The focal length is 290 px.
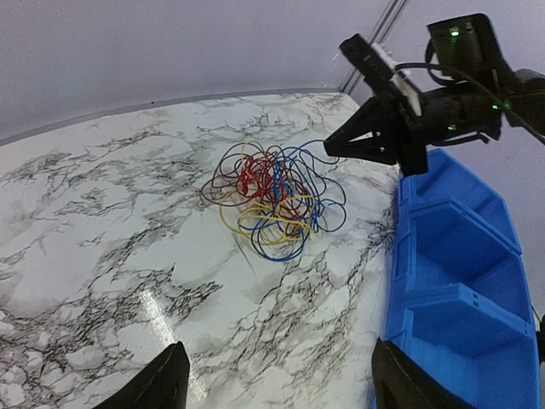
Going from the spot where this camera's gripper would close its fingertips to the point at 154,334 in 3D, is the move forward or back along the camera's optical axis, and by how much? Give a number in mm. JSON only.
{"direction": "forward", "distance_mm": 154}

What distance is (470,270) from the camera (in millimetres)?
428

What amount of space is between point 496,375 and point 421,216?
0.931 ft

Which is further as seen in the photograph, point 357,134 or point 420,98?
point 357,134

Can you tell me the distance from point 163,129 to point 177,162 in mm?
76

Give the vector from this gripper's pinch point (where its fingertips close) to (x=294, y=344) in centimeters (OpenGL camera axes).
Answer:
(1.7, -9.3, -19.8)

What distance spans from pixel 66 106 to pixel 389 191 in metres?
0.588

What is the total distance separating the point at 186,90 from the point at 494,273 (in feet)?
2.150

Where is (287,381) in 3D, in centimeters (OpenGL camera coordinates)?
(1.0, -17.7, -26.3)

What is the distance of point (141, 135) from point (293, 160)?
24.5 cm

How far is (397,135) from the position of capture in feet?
0.858

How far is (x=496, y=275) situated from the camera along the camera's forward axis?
15.76 inches

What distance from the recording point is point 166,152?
15.24 inches

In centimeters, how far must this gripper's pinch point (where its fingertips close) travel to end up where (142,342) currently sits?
20.9

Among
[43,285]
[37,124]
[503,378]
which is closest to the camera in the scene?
[43,285]

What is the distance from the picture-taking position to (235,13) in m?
0.404

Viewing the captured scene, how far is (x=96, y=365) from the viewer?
20.6cm

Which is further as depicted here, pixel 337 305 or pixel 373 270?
pixel 373 270

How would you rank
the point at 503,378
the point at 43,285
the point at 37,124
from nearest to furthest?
the point at 43,285, the point at 503,378, the point at 37,124

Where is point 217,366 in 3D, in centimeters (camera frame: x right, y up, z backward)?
(-5.9, -15.3, -25.0)

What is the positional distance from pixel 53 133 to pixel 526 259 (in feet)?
3.222

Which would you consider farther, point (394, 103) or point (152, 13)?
point (152, 13)

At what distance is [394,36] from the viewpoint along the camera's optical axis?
613mm

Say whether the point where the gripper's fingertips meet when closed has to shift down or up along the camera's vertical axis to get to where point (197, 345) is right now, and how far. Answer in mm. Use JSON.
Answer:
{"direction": "down", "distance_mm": 80}

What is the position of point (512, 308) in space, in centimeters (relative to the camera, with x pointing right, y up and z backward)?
(37.5, -15.7, -33.6)

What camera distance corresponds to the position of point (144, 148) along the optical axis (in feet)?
1.236

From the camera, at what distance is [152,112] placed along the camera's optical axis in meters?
0.426
